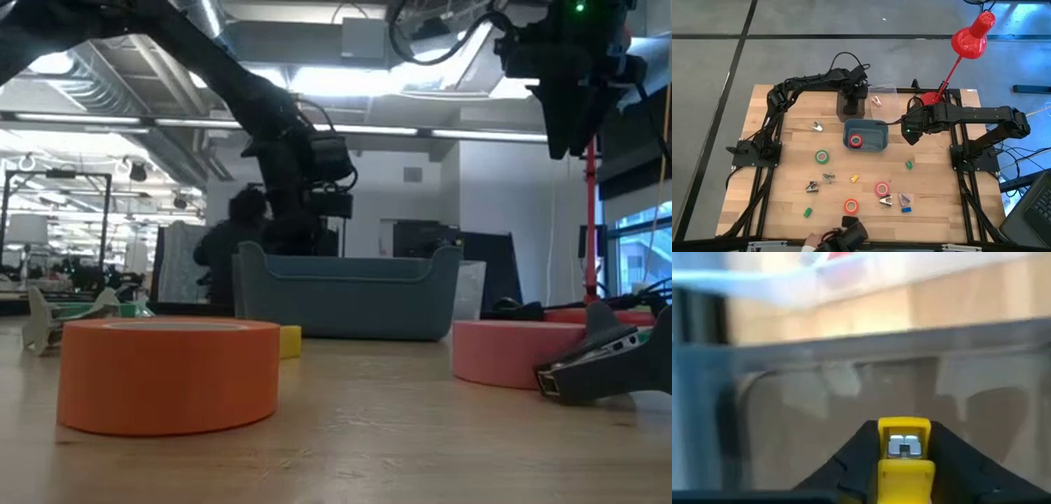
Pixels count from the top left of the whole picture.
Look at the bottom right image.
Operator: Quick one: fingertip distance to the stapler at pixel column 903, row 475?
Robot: Straight-line range from the fingertips to the stapler at pixel column 903, row 475: 30 mm.
